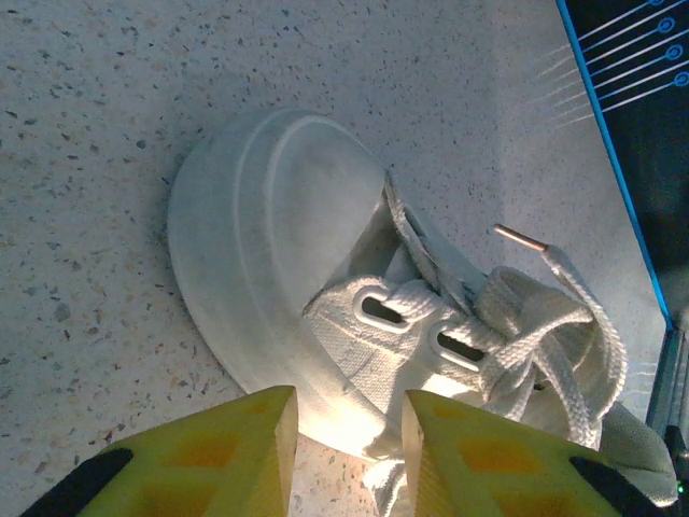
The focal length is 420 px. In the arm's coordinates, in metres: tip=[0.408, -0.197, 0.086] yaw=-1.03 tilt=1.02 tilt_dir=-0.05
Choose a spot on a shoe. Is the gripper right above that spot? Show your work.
Shoe: pixel (280, 237)
Going straight down, the gripper lands at: (208, 404)
Error right in the image: about -0.004 m
Error up in the image: about 0.048 m
Image right, in the arm's axes = (cos(yaw), sin(yaw)) = (cos(-1.03), sin(-1.03)) = (0.515, -0.857)
Image up, in the arm's axes = (-sin(yaw), cos(yaw)) = (0.857, 0.515)
Move = error right * image right + error up * image up = -0.004 * (0.515, -0.857) + 0.048 * (0.857, 0.515) = (0.039, 0.028) m
Target = tip + move = (0.408, -0.197) + (0.039, 0.028) = (0.447, -0.169) m
Distance to move = sqrt(0.039^2 + 0.028^2) = 0.048 m
Lined up (within 0.02 m)? 0.048 >= 0.02, so no
